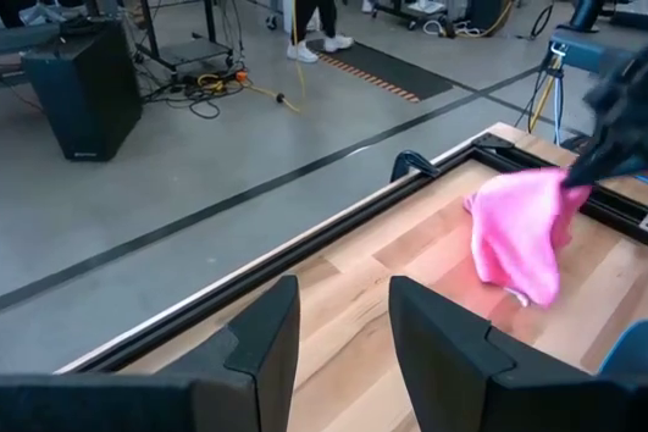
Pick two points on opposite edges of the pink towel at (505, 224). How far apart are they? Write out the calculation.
True span ≈ 13.4 cm
Opposite edges: (469, 213), (565, 243)
Span in the image = √((565 - 469)² + (243 - 213)²) = 101 px
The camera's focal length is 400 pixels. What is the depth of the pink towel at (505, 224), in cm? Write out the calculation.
Distance from the camera = focal length · true span / span in the image = 400 · 13.4 / 101 = 53.1 cm
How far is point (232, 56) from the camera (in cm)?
335.9
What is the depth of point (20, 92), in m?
2.879
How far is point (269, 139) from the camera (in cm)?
249.4
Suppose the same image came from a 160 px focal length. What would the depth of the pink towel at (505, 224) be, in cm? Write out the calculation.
Distance from the camera = focal length · true span / span in the image = 160 · 13.4 / 101 = 21.2 cm
